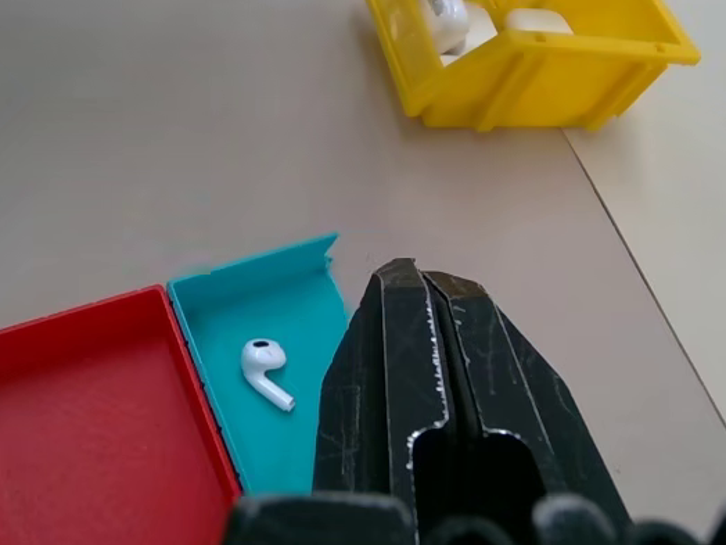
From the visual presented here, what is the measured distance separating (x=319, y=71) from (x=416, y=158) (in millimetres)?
76

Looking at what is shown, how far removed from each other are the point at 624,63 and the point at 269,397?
254mm

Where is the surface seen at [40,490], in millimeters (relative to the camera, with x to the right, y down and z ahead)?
(-104, 70, 183)

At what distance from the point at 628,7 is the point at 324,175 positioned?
0.748ft

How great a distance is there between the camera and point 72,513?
182 mm

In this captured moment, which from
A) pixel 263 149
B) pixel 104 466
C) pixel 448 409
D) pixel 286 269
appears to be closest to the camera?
pixel 448 409

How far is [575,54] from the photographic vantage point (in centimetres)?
27.2

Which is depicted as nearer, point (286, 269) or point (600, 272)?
point (286, 269)

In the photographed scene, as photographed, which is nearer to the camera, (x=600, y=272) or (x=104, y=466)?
(x=104, y=466)

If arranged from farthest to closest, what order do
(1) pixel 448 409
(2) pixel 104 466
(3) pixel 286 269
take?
(3) pixel 286 269 > (2) pixel 104 466 > (1) pixel 448 409

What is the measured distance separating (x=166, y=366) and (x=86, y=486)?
4.6cm

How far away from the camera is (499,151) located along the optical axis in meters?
0.324

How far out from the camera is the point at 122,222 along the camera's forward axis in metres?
0.236

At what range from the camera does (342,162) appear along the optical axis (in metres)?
0.286

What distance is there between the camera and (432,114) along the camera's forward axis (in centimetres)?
29.5

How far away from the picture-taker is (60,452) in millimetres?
189

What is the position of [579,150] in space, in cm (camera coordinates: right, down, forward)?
(13.9, -7.8, 34.5)

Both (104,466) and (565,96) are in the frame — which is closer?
(104,466)

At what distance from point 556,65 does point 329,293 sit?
0.167m

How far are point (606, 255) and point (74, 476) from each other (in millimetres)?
278

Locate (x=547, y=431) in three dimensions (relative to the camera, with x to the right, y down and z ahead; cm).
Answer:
(2.0, 1.8, 6.1)

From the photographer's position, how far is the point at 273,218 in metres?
0.258

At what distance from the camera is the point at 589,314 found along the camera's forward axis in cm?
28.8
